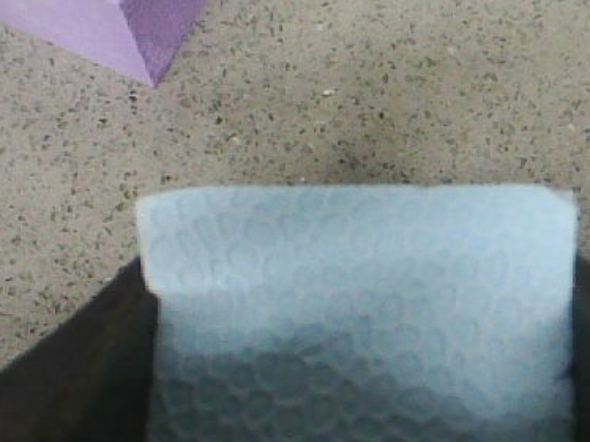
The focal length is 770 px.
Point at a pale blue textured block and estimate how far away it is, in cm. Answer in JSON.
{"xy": [363, 344], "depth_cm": 9.8}
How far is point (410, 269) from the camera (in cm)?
10.0
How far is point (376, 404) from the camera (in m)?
0.10
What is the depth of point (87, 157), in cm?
25.1
